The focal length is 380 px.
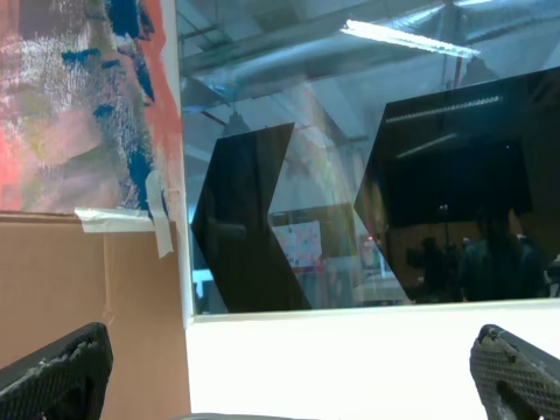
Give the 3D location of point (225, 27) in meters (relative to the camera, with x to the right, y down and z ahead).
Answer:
(-0.137, -0.462, 0.959)

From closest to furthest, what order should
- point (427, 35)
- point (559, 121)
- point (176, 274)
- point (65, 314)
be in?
point (65, 314), point (559, 121), point (427, 35), point (176, 274)

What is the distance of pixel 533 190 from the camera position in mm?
688

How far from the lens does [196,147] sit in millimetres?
964

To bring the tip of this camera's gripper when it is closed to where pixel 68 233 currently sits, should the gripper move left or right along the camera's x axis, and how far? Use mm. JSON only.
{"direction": "left", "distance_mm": 355}

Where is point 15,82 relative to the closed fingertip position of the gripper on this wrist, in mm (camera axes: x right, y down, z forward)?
(-417, -235, 505)

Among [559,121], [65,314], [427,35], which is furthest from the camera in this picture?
[427,35]

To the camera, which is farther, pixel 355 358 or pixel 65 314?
pixel 355 358

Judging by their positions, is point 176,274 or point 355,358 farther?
point 176,274

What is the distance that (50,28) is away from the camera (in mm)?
671

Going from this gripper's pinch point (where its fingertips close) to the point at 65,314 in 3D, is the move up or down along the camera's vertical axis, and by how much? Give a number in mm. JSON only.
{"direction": "down", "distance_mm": 134}

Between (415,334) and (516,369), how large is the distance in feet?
2.330

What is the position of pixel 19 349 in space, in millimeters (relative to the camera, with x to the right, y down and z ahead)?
(-369, 197, 539)

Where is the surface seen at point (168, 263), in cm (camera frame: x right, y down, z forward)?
(-25.3, 12.1, 86.7)

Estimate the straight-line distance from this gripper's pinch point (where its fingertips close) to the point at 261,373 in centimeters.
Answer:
79.9

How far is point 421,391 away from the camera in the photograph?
705 millimetres

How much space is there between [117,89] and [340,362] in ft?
2.391

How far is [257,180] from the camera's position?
0.899 metres

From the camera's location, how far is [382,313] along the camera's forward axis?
0.756 metres

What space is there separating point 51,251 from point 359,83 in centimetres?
67.2

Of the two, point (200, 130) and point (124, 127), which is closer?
point (124, 127)

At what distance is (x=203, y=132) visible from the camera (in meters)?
0.960

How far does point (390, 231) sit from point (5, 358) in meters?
0.676

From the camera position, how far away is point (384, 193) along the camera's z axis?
0.788 m

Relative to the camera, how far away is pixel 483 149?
2.369ft

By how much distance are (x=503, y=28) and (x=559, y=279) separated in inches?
19.21

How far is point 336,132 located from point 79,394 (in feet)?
2.610
